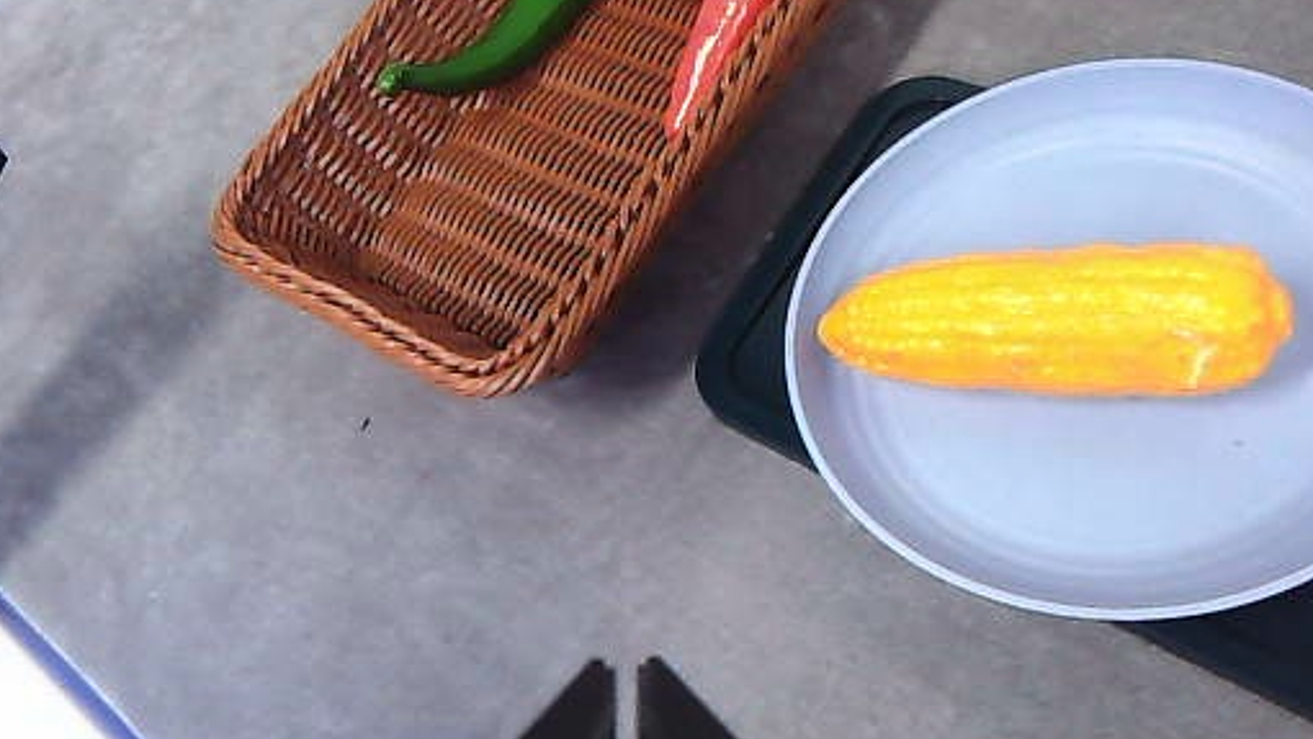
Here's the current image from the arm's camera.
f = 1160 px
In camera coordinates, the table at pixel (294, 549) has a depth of 47 cm.
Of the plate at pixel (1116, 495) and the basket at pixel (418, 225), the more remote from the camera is the basket.
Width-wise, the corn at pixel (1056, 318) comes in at 4 cm.
